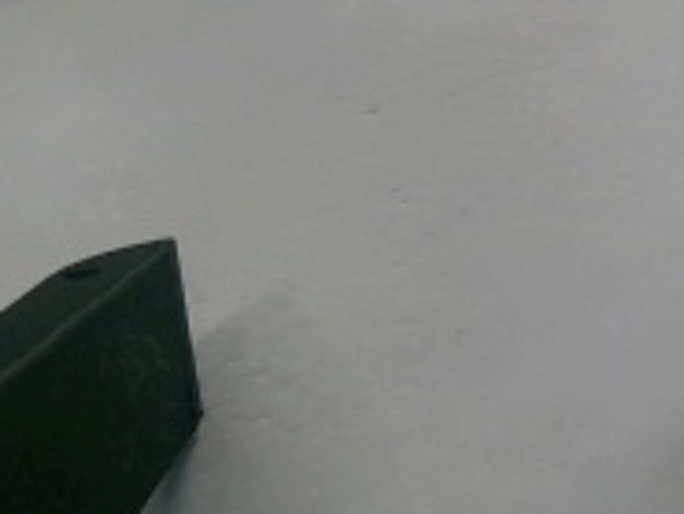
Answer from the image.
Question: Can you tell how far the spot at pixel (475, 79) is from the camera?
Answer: Approximately 122 millimetres

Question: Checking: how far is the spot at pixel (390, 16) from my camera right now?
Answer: Approximately 130 millimetres

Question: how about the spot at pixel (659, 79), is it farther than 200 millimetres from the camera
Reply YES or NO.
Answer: NO

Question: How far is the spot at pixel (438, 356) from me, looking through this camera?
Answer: Approximately 102 millimetres

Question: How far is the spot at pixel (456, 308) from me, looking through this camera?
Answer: Approximately 105 millimetres

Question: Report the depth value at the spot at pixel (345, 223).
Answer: Approximately 114 millimetres

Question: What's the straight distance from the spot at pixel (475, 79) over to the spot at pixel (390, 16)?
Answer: Approximately 18 millimetres

